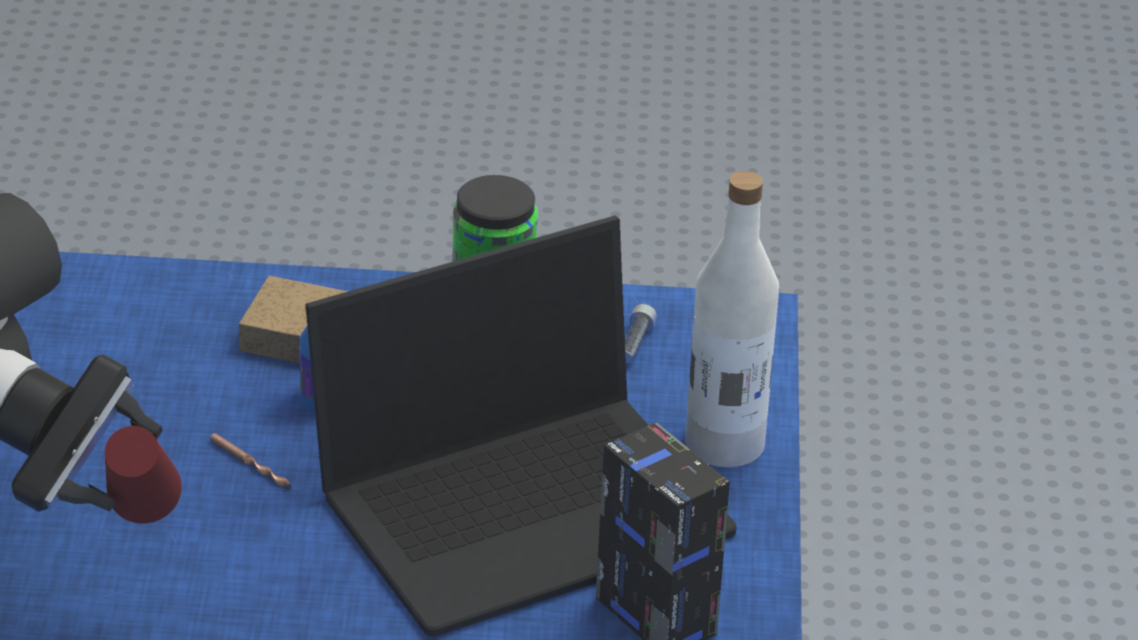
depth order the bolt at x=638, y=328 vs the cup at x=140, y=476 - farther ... The bolt.
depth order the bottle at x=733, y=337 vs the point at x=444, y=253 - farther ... The point at x=444, y=253.
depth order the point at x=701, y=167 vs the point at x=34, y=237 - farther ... The point at x=701, y=167.
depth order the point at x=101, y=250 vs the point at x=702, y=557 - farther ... The point at x=101, y=250.
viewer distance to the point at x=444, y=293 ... 10 ft.
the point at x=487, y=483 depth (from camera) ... 10 ft.
